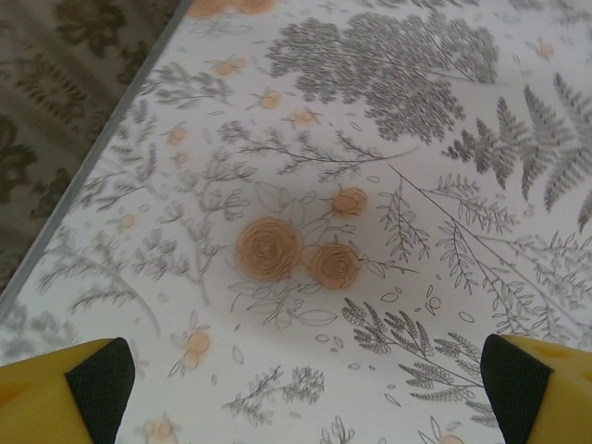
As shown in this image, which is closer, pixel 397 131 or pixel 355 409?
pixel 355 409

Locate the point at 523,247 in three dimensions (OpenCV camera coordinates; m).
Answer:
(0.121, 0.013, 0.192)

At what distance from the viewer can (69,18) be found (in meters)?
0.27

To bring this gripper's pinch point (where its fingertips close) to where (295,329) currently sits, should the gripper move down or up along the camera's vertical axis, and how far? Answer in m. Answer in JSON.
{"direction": "down", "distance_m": 0.024}

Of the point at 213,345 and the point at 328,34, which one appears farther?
the point at 328,34

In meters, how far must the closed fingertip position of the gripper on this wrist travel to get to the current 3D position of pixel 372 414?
0.11

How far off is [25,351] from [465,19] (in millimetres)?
357

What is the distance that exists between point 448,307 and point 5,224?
0.32 m

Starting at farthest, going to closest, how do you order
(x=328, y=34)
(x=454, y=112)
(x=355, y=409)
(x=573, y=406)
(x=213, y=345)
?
1. (x=328, y=34)
2. (x=454, y=112)
3. (x=213, y=345)
4. (x=355, y=409)
5. (x=573, y=406)

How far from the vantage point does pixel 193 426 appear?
0.618ft

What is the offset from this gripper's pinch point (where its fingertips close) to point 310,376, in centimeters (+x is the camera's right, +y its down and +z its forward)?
(0.4, 4.6, 9.4)

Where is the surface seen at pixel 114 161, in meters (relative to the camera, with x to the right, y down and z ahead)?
(-0.131, -0.043, 0.253)

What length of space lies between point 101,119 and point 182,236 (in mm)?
176

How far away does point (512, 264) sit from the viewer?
0.19 m

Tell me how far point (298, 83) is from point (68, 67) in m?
0.19

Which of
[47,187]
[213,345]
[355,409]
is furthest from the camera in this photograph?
[47,187]

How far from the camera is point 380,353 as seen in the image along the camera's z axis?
0.611ft

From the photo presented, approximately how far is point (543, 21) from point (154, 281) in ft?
0.99

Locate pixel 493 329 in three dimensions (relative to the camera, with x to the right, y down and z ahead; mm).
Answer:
(99, 55, 182)

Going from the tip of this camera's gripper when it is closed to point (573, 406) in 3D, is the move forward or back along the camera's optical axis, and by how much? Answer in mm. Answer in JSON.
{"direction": "back", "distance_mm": 31}

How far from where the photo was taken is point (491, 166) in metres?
0.21

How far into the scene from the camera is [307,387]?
0.19 meters

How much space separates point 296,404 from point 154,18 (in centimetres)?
35.6

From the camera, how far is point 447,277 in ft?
0.64

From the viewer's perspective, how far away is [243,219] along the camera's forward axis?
0.731ft

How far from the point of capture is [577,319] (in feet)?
0.58

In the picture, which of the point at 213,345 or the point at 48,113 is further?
the point at 48,113
